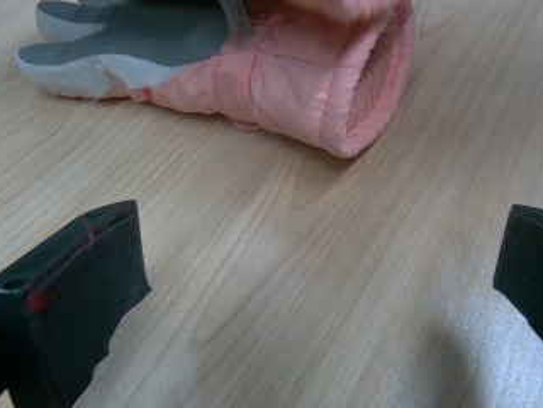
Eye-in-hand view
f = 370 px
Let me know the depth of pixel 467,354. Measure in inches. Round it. 4 in
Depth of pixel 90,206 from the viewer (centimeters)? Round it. 15 cm
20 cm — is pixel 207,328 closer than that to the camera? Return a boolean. true
